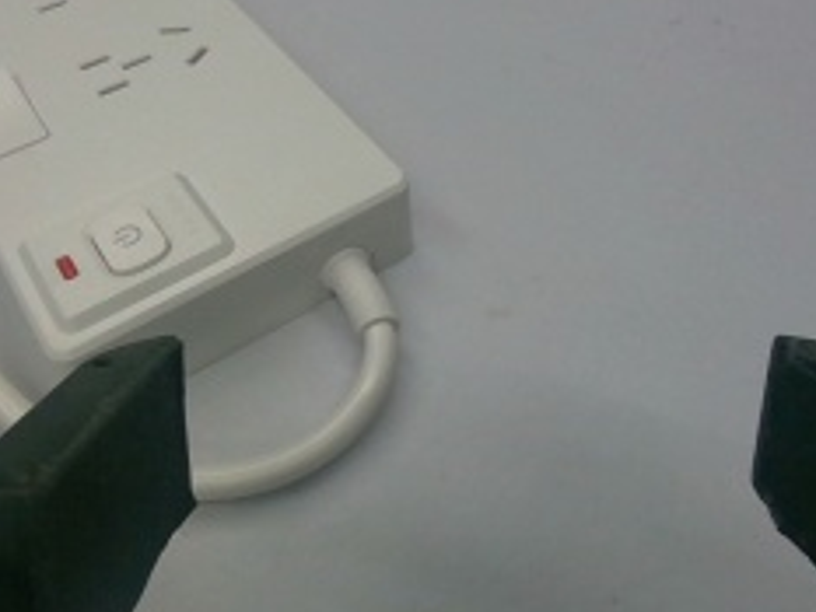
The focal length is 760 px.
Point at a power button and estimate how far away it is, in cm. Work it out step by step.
Pixel: (131, 243)
Endpoints: (104, 254), (152, 225)
Size in pixels = sqrt((152 - 104)^2 + (254 - 225)^2) = 56 px
True size: about 1.1 cm
Depth = focal length * true size / size in pixels = 760 * 1.1 / 56 = 14.9 cm
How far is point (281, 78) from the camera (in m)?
0.193
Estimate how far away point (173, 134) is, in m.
0.181
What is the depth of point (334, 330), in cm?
17.9
